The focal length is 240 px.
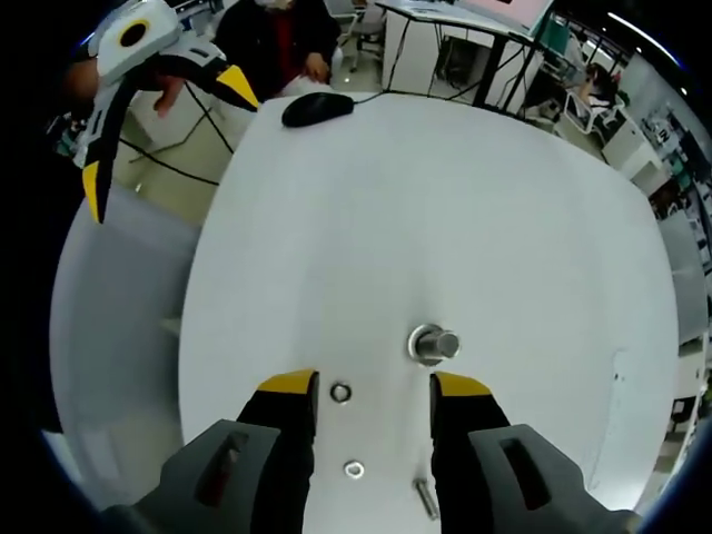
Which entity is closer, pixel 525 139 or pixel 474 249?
pixel 474 249

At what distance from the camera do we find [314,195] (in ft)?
0.802

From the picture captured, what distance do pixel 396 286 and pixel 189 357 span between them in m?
0.227

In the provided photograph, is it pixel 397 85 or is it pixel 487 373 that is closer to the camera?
pixel 487 373

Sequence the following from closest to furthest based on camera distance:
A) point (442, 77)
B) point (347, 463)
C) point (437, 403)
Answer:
1. point (437, 403)
2. point (347, 463)
3. point (442, 77)

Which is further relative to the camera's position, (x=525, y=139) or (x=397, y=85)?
(x=397, y=85)

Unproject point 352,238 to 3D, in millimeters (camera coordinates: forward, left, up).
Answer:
(227, 11, 34)

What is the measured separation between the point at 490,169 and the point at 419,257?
173 millimetres

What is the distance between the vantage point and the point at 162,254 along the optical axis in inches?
7.86

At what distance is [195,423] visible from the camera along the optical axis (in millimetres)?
165

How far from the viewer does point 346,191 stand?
0.805ft

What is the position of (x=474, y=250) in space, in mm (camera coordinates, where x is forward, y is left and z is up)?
(223, -114, 23)

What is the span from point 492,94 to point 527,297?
170.4 cm

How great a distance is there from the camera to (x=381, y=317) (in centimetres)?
20.3

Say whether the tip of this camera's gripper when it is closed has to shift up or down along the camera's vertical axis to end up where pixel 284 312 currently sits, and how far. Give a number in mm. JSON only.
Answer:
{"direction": "up", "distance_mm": 27}

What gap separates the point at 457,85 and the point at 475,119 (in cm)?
185.7

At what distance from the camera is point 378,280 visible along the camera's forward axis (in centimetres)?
21.4

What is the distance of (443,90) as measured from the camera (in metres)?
1.348

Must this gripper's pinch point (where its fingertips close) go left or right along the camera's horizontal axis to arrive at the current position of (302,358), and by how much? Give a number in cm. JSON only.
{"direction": "left", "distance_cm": 5.8}

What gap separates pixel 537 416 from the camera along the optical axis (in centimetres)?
16.5

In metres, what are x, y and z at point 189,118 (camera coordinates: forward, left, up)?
(1.359, 1.589, 1.417)

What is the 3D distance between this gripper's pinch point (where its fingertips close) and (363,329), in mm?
76

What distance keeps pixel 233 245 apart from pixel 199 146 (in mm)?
1838

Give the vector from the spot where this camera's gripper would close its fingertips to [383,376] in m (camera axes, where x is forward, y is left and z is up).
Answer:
(0.062, -0.013, -0.026)

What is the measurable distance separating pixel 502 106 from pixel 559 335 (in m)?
1.741

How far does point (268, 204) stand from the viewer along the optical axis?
242 mm

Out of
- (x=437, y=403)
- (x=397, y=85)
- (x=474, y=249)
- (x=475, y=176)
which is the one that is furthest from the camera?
(x=397, y=85)
